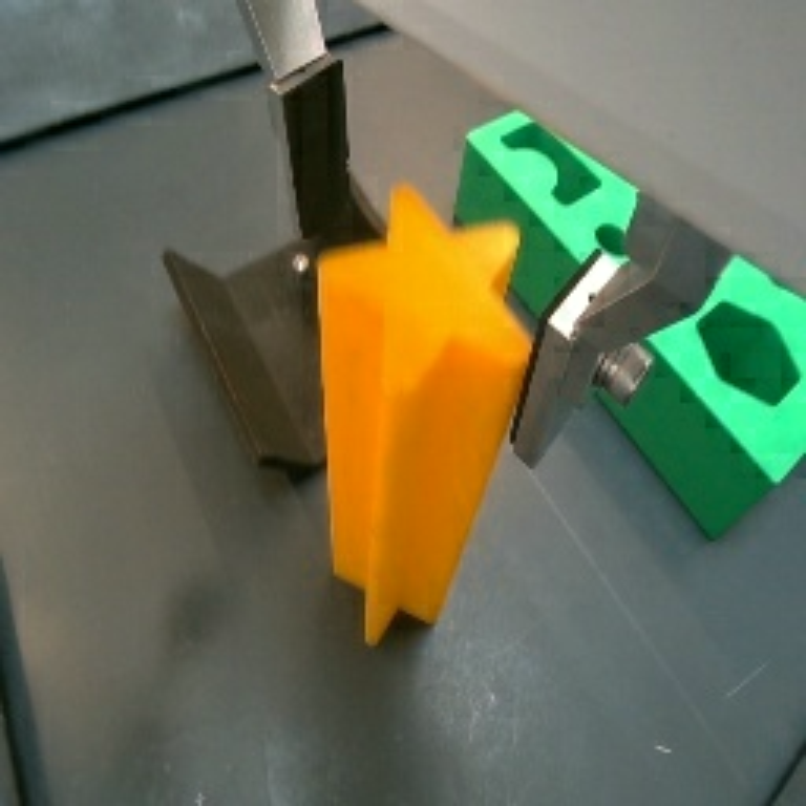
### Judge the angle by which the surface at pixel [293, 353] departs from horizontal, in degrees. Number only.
1

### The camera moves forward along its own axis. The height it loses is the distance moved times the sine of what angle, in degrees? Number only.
55

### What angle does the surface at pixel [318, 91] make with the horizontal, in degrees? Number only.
75

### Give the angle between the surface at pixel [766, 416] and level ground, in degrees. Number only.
1

